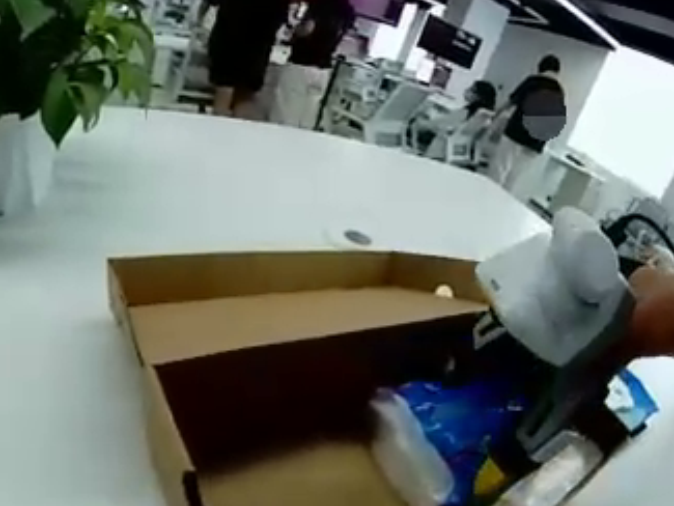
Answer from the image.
Seen from the camera, the point at (x=198, y=127) lies at a depth of 35.2 inches.
In camera coordinates, the point at (x=409, y=256) has a depth of 18.3 inches.
The point at (x=179, y=73) has a depth from the camera of 111.2 inches.
The z-distance from the camera to the point at (x=113, y=13) is 17.4 inches.
By my estimate, the point at (x=590, y=59) is 199.6 inches from the camera.
The point at (x=88, y=235) is at a depth of 17.1 inches.
From the viewpoint of this photo, the point at (x=558, y=351) is 8.3 inches away.
